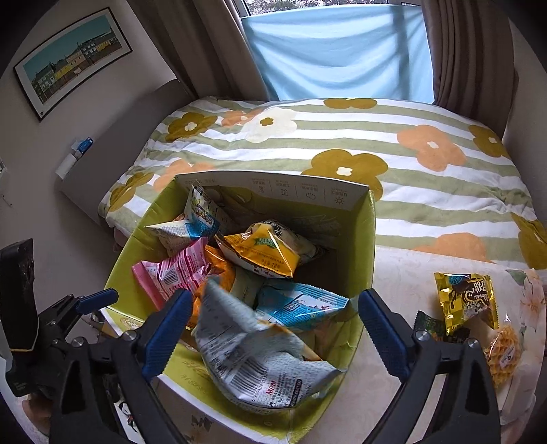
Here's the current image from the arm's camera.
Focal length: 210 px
Not the pixel distance, the real one: how far is the floral table located at (410, 283) from the pale grey-blue packet located at (259, 359) in cm? -> 22.9 centimeters
Which is the far one, the open green cardboard box located at (367, 246) or point (424, 323)? -> point (424, 323)
How distant is the open green cardboard box located at (367, 246) from the flowered striped quilt located at (342, 143) in cm? -> 65.3 centimeters
So how far is point (107, 207) from point (198, 91) in cm? -> 101.8 centimeters
How far is point (219, 94) away from point (372, 214) in cm? -> 156.2 centimeters
